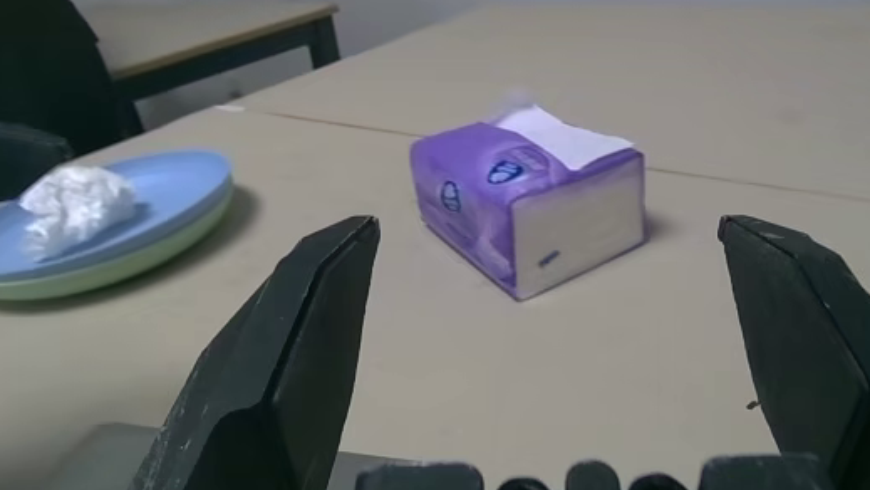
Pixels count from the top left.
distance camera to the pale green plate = 40.4 centimeters.
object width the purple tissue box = 8.9 centimeters.
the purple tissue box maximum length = 13.9 centimeters.
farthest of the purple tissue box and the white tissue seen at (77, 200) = The white tissue.
